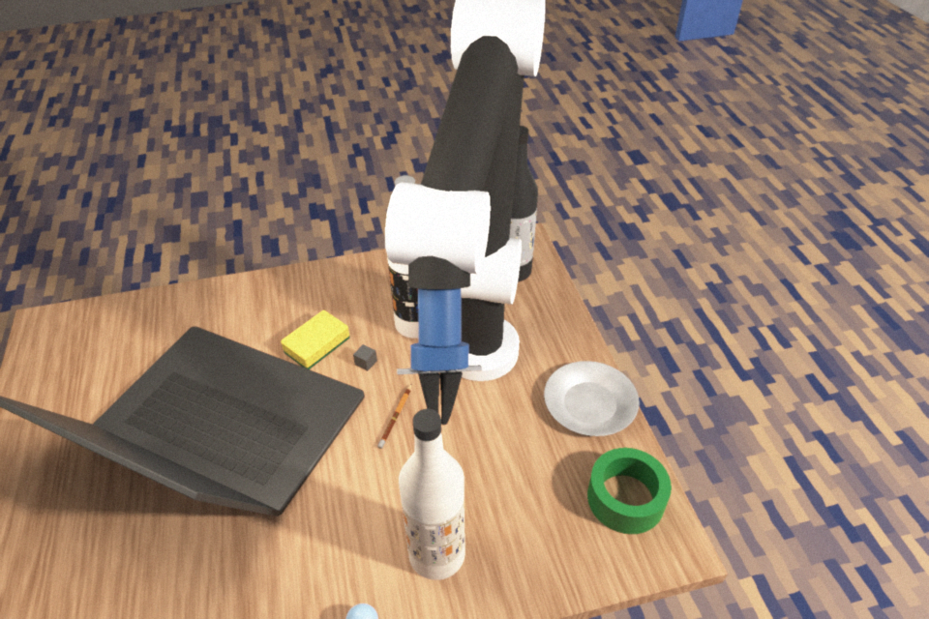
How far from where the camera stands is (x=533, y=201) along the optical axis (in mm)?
1215

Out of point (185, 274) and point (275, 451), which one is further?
point (185, 274)

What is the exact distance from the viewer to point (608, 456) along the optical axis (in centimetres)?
100.6

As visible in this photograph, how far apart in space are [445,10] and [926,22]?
239.9 cm

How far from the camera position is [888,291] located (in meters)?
2.171

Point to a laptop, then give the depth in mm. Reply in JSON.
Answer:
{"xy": [217, 423], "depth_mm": 1095}

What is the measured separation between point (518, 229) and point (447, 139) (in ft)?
1.361

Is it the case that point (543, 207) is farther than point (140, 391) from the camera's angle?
Yes

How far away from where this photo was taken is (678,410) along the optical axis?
1.861 metres

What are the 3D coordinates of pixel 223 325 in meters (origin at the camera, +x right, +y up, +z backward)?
(-0.428, -0.028, -1.258)

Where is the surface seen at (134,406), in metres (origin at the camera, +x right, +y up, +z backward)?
(-0.520, -0.153, -1.118)

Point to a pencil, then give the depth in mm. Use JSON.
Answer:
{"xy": [394, 418], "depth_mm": 1104}

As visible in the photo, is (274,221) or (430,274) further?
(274,221)

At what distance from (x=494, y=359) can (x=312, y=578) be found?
430 millimetres

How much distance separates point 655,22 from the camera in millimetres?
3542

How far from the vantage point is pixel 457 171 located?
832mm

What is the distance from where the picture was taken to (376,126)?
9.416ft

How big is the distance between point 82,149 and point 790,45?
3.145 metres

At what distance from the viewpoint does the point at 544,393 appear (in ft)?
3.761
